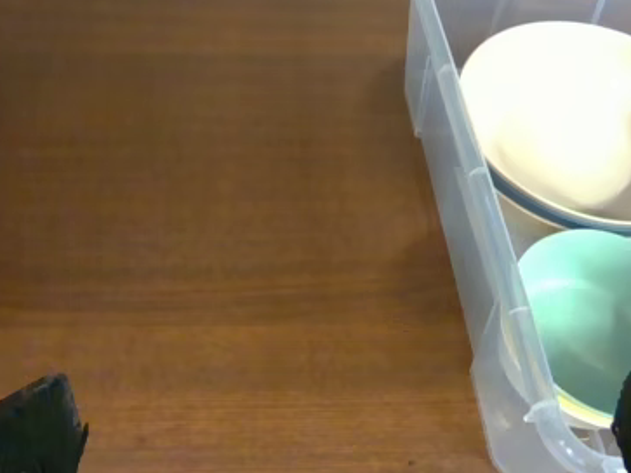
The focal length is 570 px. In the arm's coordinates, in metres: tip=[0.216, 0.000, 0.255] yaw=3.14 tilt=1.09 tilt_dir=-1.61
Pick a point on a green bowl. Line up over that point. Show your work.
Green bowl: at (621, 320)
Where the gripper would land: below the image
Error right in the image ≈ 0.194 m
Error up in the image ≈ 0.127 m
Image right, in the arm's axes = (cos(yaw), sin(yaw)) = (cos(3.14), sin(3.14)) = (-1.000, 0.002)
Image up, in the arm's axes = (-sin(yaw), cos(yaw)) = (-0.002, -1.000)
Move = error right * image right + error up * image up = 0.194 * (-1.000, 0.002) + 0.127 * (-0.002, -1.000) = (-0.194, -0.127) m
Goal = tip + move = (0.216, 0.000) + (-0.194, -0.127) = (0.022, -0.127) m
Length of the move = sqrt((-0.194)^2 + (-0.127)^2) = 0.232 m
Lined up to begin with (within 0.02 m)? 0.232 >= 0.02, so no
